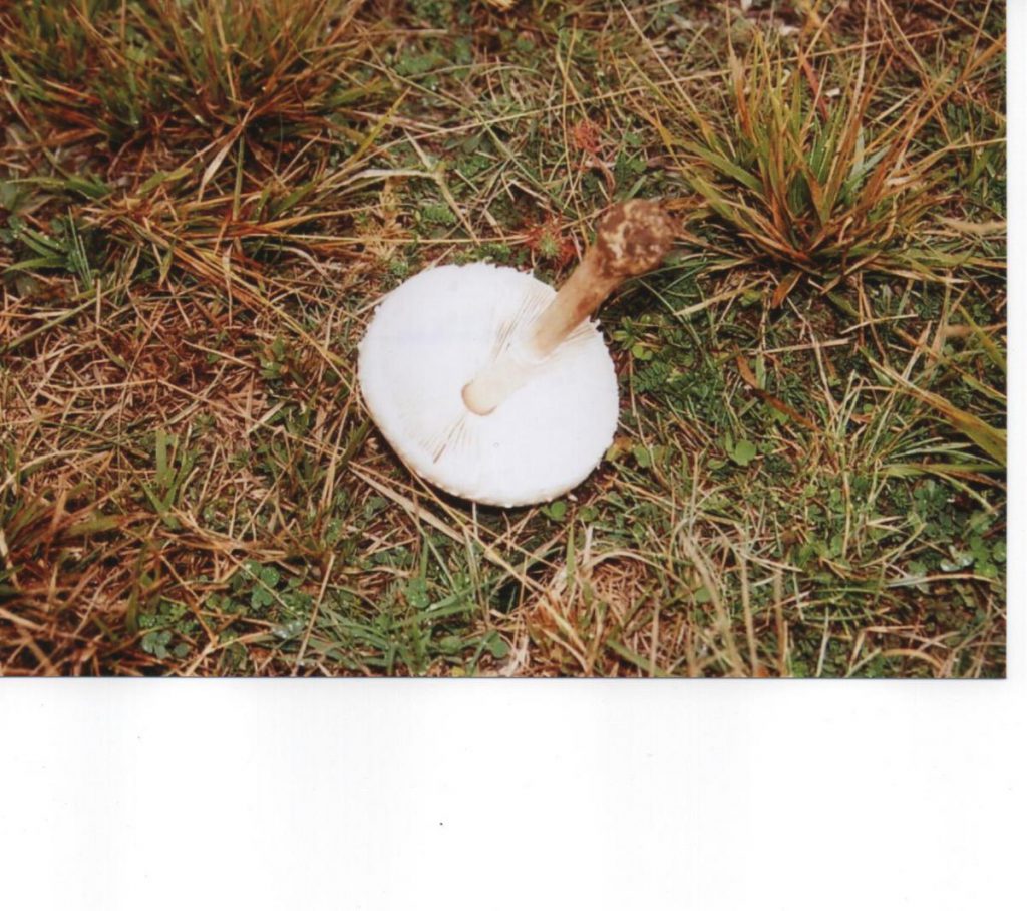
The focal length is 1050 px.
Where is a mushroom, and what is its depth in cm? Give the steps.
Position in the image: (506, 369)
Edge pixels: (401, 459), (670, 224)
Span in pixels = √((670 − 401)² + (459 − 224)²) = 357 px
Real span ≈ 13.8 cm
Distance from the camera = focal length × real span / span in pixels = 1050 × 13.8 / 357 = 40.6 cm
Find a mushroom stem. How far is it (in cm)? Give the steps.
Position in the image: (579, 296)
Edge pixels: (471, 408), (660, 208)
Span in pixels = √((660 − 471)² + (408 − 208)²) = 275 px
Real span ≈ 9.4 cm
Distance from the camera = focal length × real span / span in pixels = 1050 × 9.4 / 275 = 35.9 cm
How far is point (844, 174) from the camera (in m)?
0.420
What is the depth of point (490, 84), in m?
0.445
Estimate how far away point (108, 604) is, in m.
0.403
